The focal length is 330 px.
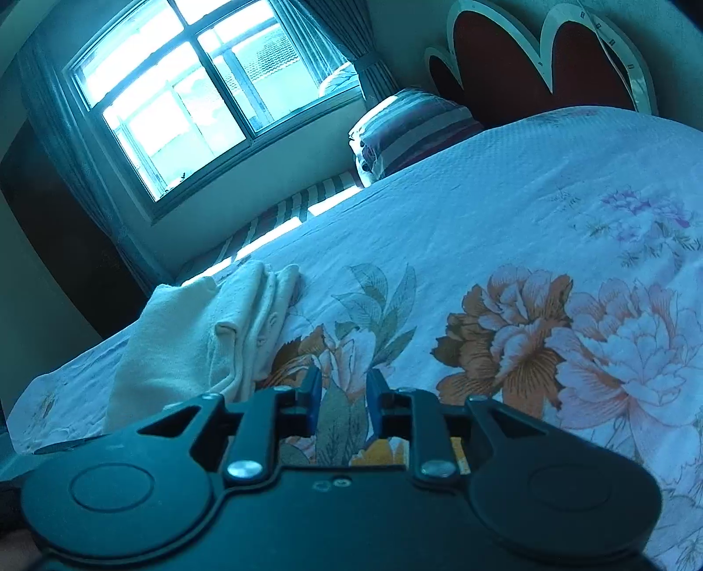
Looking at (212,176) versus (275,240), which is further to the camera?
(212,176)

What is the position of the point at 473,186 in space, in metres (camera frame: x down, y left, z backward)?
(-0.126, -0.143, -0.331)

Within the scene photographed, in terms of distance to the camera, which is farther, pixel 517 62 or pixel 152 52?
pixel 152 52

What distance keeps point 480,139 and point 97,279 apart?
2.72m

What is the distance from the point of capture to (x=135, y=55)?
136.6cm

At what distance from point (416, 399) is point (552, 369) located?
0.10 m

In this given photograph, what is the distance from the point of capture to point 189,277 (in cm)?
179.4

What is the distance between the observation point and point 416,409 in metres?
0.09

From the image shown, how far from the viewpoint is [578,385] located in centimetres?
13.2

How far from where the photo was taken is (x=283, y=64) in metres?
2.35

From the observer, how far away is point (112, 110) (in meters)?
1.54

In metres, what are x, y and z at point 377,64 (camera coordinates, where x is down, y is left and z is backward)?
(-1.308, -0.179, -1.477)

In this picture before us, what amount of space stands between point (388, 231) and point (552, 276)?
190 mm

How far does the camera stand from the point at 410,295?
9.95 inches

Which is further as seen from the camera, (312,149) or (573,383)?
(312,149)

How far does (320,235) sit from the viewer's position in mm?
435

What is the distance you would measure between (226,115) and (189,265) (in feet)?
3.30

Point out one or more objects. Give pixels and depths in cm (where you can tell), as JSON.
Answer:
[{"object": "bedspread", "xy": [527, 211], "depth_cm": 25.4}, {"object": "window", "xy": [193, 92]}, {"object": "garment", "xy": [197, 334]}]
